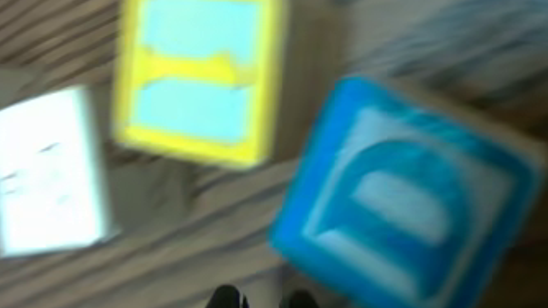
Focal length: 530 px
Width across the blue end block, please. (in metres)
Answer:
Maybe 0.030 m.
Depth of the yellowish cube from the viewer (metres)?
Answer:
Looks like 0.086 m.
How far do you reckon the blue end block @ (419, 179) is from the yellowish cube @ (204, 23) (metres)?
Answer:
About 0.042 m apart.
